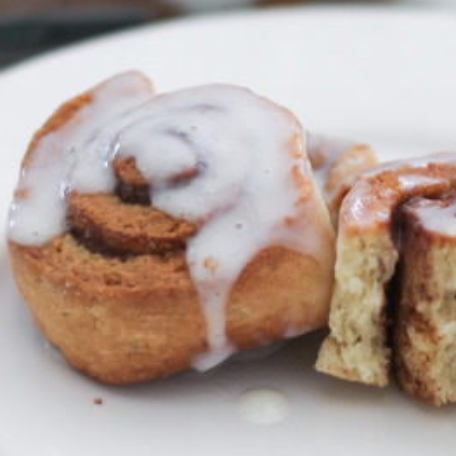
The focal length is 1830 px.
[request] Quick one: depth of the whole cinnamon roll at 167,229? In inches, please.
[reply] 14.9
[request] Quick one: depth of the spot at pixel 245,347? In inches, please.
[reply] 15.2
[request] Quick one: depth of the spot at pixel 97,127? In inches, please.
[reply] 15.7
[request] Quick one: depth of the spot at pixel 257,368? In inches, please.
[reply] 15.4
[request] Quick one: depth of the spot at pixel 184,280? In inches, please.
[reply] 14.7
[request] Checking: how far is the whole cinnamon roll at 167,229 from the spot at pixel 245,347? In inches, please.
[reply] 1.2
